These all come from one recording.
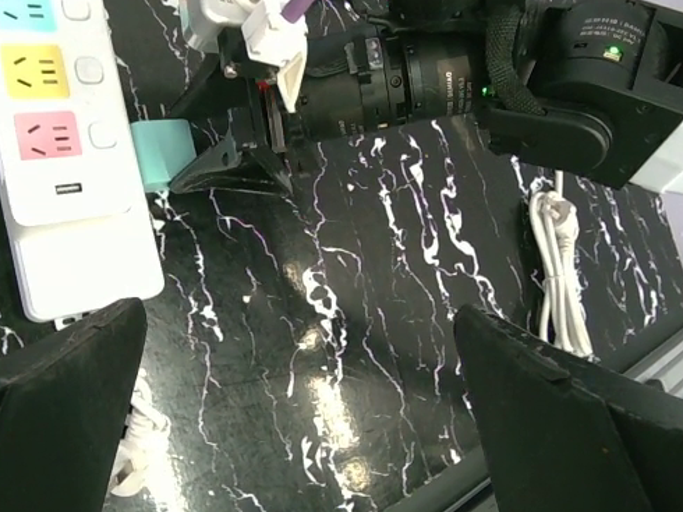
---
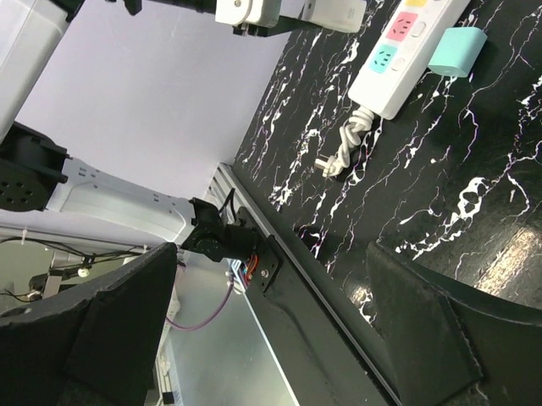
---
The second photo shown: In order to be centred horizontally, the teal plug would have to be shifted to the left.
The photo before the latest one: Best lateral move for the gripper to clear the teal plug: right.
